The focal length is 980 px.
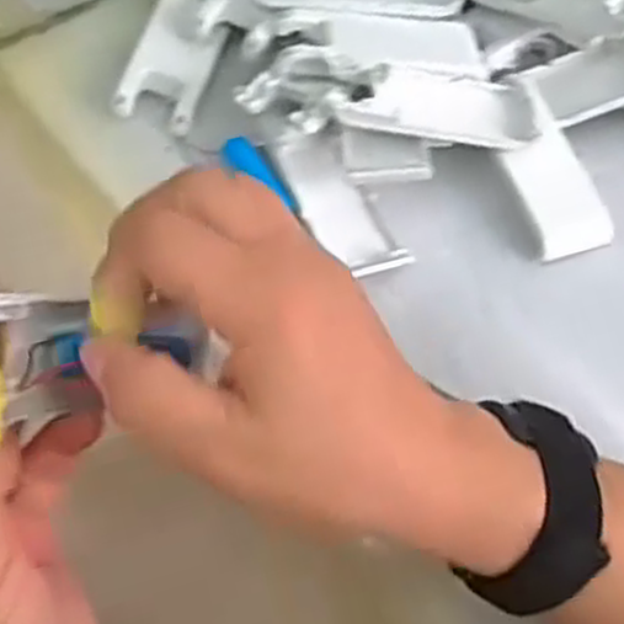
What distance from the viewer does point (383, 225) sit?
46.3cm

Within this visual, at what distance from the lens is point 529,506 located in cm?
29.5

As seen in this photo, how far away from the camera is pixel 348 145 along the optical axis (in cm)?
46.1

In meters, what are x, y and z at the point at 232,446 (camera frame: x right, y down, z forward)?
(-0.022, 0.036, 0.272)

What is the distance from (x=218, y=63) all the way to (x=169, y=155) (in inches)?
2.21

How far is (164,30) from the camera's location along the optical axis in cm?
49.7

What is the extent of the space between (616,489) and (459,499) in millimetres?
68

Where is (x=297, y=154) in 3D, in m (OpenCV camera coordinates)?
(-0.007, -0.075, 0.463)

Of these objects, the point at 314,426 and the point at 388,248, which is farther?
the point at 388,248

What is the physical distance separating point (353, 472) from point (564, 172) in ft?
0.818

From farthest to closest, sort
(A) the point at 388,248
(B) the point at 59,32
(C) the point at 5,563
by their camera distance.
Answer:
(B) the point at 59,32 > (A) the point at 388,248 > (C) the point at 5,563

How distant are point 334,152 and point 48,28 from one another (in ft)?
0.545

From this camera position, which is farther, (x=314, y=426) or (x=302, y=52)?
(x=302, y=52)

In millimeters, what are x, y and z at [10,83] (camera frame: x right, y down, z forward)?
(-149, -114, 491)

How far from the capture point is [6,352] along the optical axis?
0.294 meters

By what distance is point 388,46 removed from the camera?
0.476 meters

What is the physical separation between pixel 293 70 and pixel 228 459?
24.3 centimetres

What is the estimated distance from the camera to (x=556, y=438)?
0.318m

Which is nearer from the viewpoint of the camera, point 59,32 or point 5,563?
point 5,563

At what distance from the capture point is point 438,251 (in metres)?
0.460

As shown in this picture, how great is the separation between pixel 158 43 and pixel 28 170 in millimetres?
91

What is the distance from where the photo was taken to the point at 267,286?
277 millimetres

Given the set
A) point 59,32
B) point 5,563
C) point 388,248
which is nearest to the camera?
point 5,563
